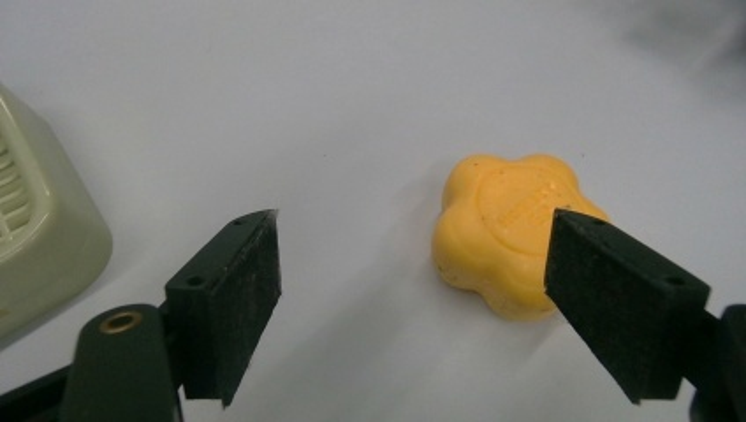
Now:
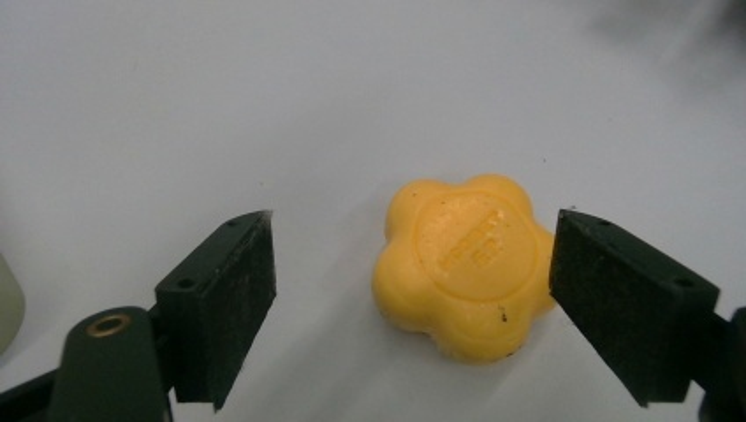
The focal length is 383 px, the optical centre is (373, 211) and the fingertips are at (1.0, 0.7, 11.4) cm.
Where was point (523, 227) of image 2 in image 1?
[572, 198]
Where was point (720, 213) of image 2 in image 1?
out of view
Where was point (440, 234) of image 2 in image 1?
[499, 198]
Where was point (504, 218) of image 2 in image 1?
[555, 190]
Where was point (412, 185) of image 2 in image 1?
[472, 158]
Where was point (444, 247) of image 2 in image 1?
[503, 208]
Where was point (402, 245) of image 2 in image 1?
[464, 205]
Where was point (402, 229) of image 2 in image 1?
[464, 192]
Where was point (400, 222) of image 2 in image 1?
[462, 186]
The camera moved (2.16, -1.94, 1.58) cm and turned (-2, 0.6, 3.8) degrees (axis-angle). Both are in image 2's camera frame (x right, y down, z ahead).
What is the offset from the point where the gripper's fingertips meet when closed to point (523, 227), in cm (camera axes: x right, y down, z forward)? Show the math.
Same point in image 1: (572, 198)
Lens distortion: small
Corrected for the turn = (572, 198) rotated by (2, -0.6, -3.8) degrees = (566, 172)
Disparity in y = 172 - 227 = -55 px
Pixels from centre = 172 - 211 = -39 px
Depth = (focal length · move down - pixels from centre · move ahead) / disparity = (383 · (-1.94) - (-39) · 1.58) / (-55) = (-743.02 - (-61.62)) / (-55) = -681.4 / (-55) = 12.4 cm
Right of the camera = (x - centre x) · depth / focal length = (523 - 373) · 12.4 / 383 = 4.9 cm
Down from the camera = (y - centre y) · depth / focal length = (227 - 211) · 12.4 / 383 = 0.5 cm
Offset = (right, down, depth) - fingertips = (4.9, 0.5, 12.4) - (1.0, 0.7, 11.4) = (3.9, -0.2, 1.0) cm
Between the fingers? maybe
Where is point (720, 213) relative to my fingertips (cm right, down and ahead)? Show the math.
Same point in image 1: out of view, so can't triangulate
Depth by eye ≈ 16.2 cm
Right of the camera = (x - centre x) · depth / focal length = (720 - 373) · 16.2 / 383 = 14.7 cm
Down from the camera = (y - centre y) · depth / focal length = (213 - 211) · 16.2 / 383 = 0.1 cm
Offset = (right, down, depth) - fingertips = (14.7, 0.1, 16.2) - (1.0, 0.7, 11.4) = (13.7, -0.6, 4.8) cm
Between the fingers? no
